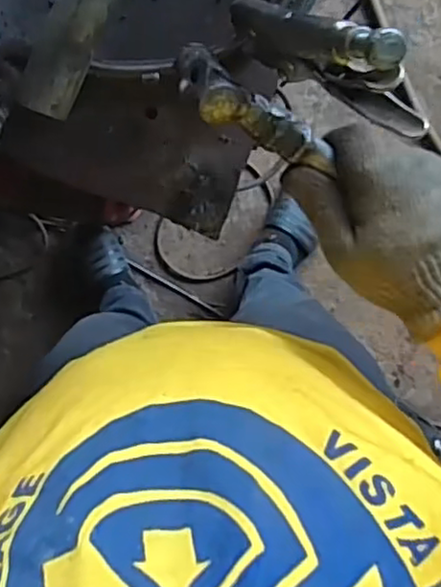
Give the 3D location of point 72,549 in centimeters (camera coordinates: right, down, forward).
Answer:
(-5.1, 8.4, 23.5)

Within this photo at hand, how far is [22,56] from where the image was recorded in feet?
1.131

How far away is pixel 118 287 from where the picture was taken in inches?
46.34

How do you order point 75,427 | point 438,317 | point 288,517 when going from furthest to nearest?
1. point 438,317
2. point 75,427
3. point 288,517

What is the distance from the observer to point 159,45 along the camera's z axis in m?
0.385

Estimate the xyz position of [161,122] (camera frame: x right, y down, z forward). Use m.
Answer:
(-0.037, -0.109, 0.402)

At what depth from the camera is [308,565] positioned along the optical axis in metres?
0.245

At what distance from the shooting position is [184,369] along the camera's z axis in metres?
0.328

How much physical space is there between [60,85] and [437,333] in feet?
0.840

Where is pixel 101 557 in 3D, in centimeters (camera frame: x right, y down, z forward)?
(-4.0, 8.5, 23.2)

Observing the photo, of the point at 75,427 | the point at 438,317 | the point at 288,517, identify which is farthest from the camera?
the point at 438,317

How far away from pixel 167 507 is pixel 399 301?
0.673 ft

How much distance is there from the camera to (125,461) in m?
0.272

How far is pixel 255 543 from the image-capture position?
0.796ft

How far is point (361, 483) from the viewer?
0.935 ft

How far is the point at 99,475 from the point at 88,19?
0.230m

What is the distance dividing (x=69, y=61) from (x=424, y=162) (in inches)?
8.33

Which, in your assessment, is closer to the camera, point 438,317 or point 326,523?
point 326,523

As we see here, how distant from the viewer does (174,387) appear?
12.32 inches

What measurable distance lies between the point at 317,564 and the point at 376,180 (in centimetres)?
21.0

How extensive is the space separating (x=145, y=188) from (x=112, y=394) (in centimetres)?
14.5
